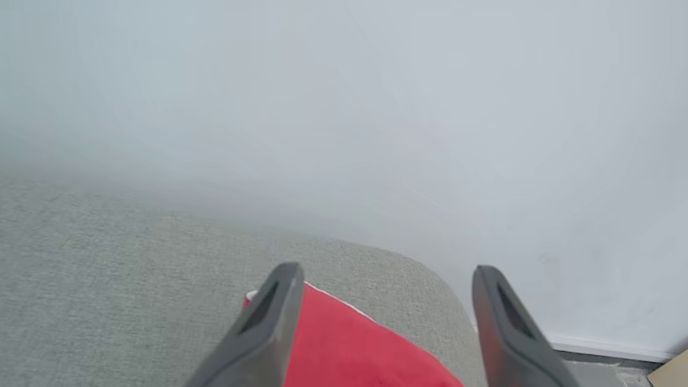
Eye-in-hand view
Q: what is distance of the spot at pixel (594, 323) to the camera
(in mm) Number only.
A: 688
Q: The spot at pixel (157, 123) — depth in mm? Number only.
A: 462
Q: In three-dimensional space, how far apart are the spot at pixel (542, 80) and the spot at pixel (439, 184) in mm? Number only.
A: 156
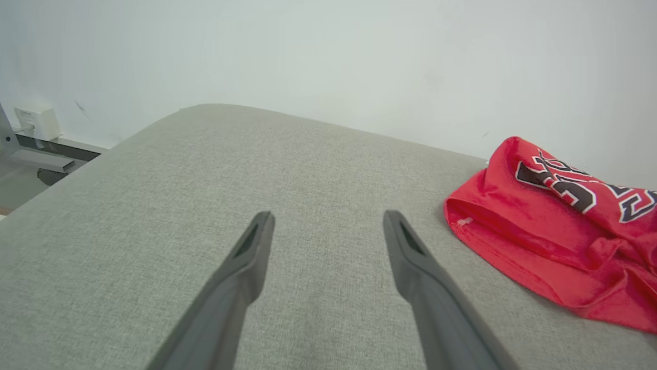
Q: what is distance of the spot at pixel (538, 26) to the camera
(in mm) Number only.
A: 544
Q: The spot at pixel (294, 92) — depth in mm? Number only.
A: 660
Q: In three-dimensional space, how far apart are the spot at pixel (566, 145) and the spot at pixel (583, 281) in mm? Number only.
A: 554
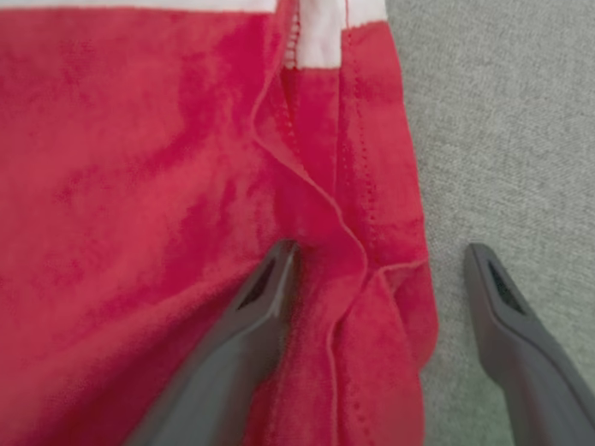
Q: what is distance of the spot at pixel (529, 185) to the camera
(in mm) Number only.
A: 91
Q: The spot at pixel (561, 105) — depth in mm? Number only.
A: 98
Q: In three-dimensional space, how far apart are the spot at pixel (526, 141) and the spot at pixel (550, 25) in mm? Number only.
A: 42
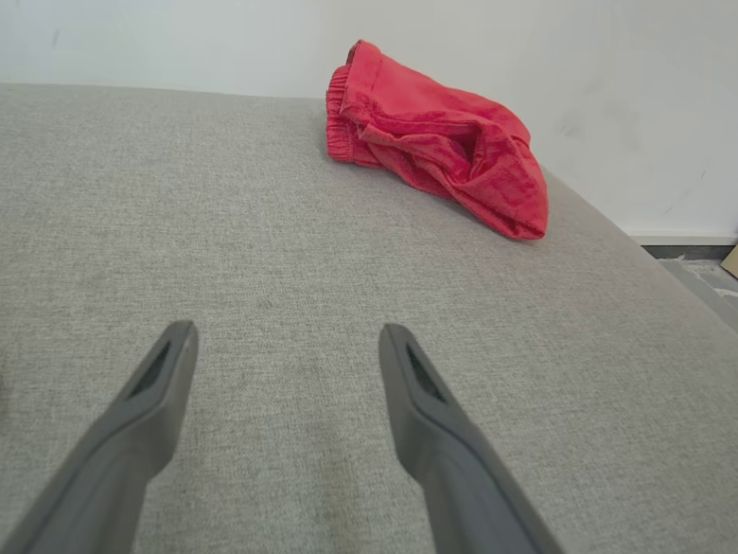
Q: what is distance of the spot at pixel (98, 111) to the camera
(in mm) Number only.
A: 305
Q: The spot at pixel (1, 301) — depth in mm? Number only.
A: 159
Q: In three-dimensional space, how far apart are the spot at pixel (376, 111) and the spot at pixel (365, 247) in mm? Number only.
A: 91
